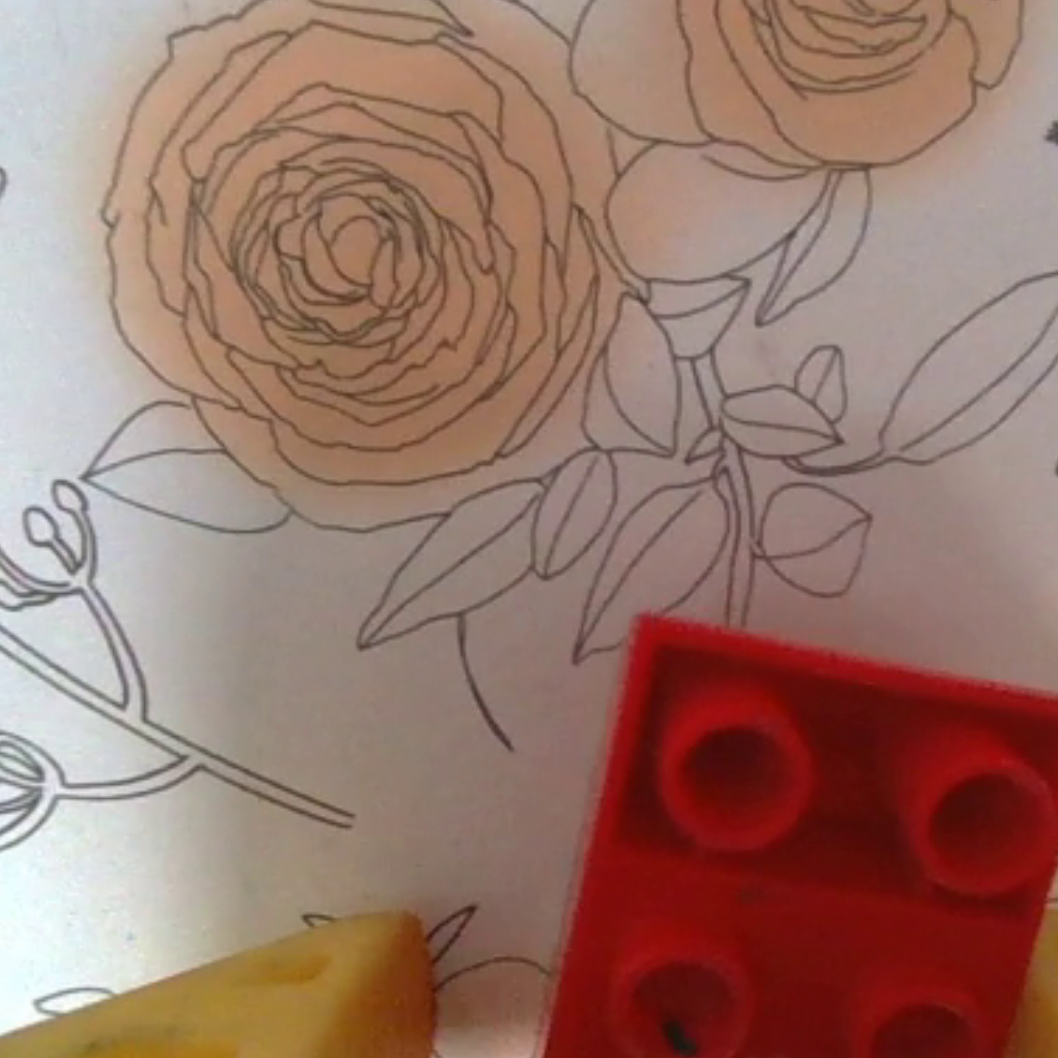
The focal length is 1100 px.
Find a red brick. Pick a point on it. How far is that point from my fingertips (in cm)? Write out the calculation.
Where the fingertips would meet: at (695, 961), depth ≈ 9.3 cm
Red brick: at (829, 935), depth ≈ 7.3 cm
Forward = object depth − fingertip depth = 7.3 − 9.3 = -2.0 cm
Right of the fingertips ≈ 0.9 cm
Down from the fingertips ≈ -1.0 cm
Straight-line distance = √(forward² + right² + down²) = √((-2.0)² + 0.9² + (-1.0)²) = 2.4 cm
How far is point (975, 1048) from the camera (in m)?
0.072
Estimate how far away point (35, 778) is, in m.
0.090
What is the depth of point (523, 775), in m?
0.091
